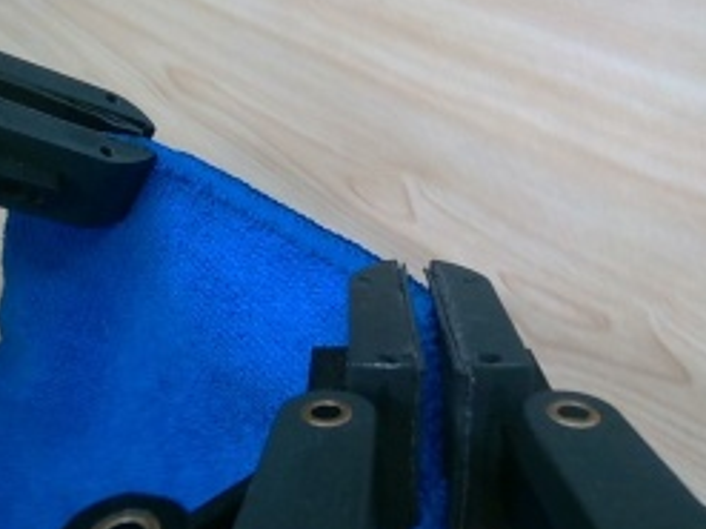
<question>How far does pixel (247, 373) sit from the blue towel @ (172, 361)? Roughly is fine.</question>
<answer>3 cm</answer>
<question>Say whether the blue towel @ (172, 361) is located less than 6 cm from the camera that shot this. Yes or no?</question>
<answer>no</answer>
<question>Pixel (70, 118) is how far from the camera? Roughly is fine.</question>
<answer>14 cm</answer>
<question>Using depth, how far is pixel (241, 41) from pixel (98, 41)? Roughly is fine.</question>
<answer>8 cm</answer>
<question>Based on this photo, what's the distance between pixel (595, 367) and pixel (70, 118)? Roughly is fine.</question>
<answer>15 cm</answer>
